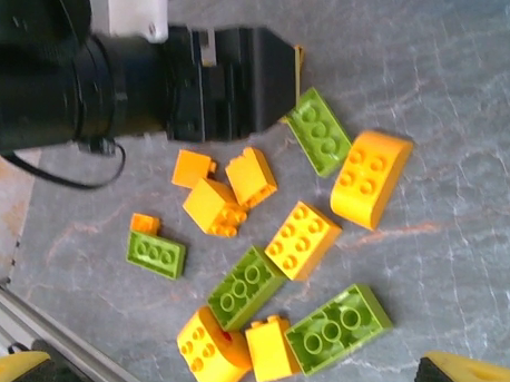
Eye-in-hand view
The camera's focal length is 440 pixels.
In the camera image, which side of the green lego at (325,144), left or right, is the one nearer the gripper? -> Left.
Would a person facing the camera need to reach to their left to get the orange lego at (378,156)? -> Yes.
Suppose the orange lego at (378,156) and a cup placed at the exact middle of the image trade positions. Which way does the orange lego at (378,156) travel, right or left? -> Left.
Pulling a blind down over this picture from the top, which disappears first: the green brick at (353,317) or the orange lego at (378,156)? -> The orange lego.
